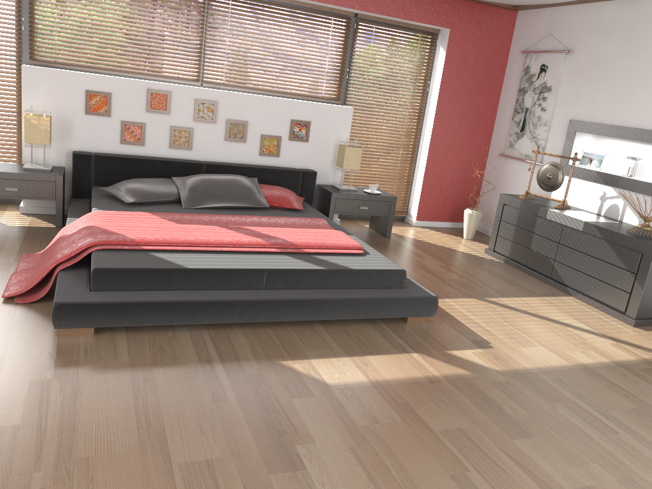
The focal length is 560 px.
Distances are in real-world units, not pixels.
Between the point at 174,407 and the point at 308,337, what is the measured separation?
3.24ft

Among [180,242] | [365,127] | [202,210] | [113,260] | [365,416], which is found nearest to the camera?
[365,416]

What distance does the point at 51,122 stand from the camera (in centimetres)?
449

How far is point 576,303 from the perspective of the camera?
14.4 feet

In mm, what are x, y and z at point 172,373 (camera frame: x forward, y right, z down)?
(2575, -698, 588)

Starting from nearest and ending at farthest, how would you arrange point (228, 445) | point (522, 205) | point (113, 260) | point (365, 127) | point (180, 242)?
1. point (228, 445)
2. point (113, 260)
3. point (180, 242)
4. point (522, 205)
5. point (365, 127)

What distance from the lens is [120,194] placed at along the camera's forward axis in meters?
4.27

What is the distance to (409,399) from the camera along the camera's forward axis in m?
2.63

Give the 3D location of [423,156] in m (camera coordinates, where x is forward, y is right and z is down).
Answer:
(6.23, 1.07, -0.97)

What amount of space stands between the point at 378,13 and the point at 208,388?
4.28 meters

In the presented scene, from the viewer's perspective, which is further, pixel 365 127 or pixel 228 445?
pixel 365 127

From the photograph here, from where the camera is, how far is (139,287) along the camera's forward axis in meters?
2.97

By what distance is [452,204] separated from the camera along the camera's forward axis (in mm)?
6461

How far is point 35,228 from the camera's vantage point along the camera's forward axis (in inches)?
173

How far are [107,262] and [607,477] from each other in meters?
2.53

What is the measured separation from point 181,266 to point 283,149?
2611 millimetres

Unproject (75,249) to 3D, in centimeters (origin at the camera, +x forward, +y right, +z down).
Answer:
(315, -140, 3)

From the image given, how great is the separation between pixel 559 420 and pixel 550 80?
3.98 m

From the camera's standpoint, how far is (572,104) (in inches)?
210

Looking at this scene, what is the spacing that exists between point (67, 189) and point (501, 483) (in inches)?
165

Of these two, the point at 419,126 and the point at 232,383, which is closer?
the point at 232,383

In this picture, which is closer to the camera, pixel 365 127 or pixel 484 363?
pixel 484 363

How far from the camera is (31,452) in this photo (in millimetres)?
1946
